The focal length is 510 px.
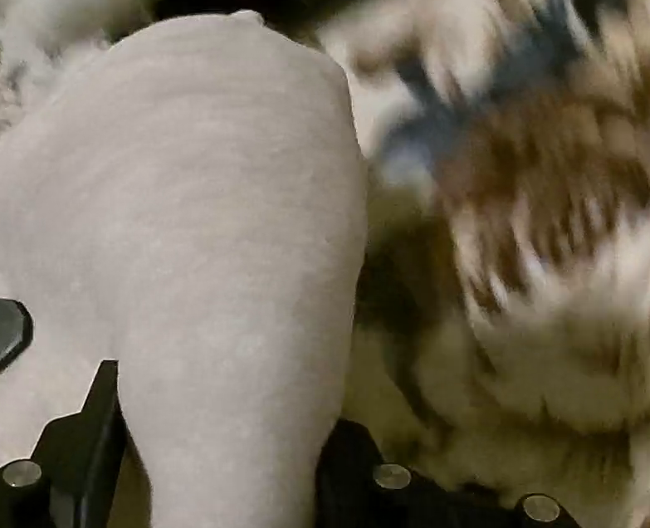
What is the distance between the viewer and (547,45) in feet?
0.562

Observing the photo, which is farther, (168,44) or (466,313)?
(466,313)

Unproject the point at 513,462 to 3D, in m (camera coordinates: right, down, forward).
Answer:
(0.073, 0.072, 0.172)

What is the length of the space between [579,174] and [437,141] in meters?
0.061

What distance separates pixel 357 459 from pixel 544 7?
0.579ft

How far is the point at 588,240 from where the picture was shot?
16.2 centimetres

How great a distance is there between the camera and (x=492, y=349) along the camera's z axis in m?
0.182

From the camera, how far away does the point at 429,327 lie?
19.9 cm

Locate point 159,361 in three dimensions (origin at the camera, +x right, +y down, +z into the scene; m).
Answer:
(-0.029, 0.018, 0.088)

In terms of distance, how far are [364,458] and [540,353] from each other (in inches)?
4.20

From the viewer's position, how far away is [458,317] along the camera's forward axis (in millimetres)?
192

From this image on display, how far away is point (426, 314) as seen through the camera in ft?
0.658

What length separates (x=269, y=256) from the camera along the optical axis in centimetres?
9.3

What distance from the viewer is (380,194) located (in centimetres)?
21.9

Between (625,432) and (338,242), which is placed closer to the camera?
(338,242)

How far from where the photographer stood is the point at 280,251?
9.4 centimetres

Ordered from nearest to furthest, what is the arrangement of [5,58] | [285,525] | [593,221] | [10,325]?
[285,525] < [10,325] < [593,221] < [5,58]

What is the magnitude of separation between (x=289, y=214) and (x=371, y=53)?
0.517ft

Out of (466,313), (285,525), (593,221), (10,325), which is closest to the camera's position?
(285,525)

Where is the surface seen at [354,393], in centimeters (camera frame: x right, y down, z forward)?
(1.4, 5.5, 21.8)

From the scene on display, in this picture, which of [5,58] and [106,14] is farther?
[5,58]

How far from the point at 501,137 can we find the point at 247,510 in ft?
0.520

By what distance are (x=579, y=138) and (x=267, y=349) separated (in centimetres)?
14.1
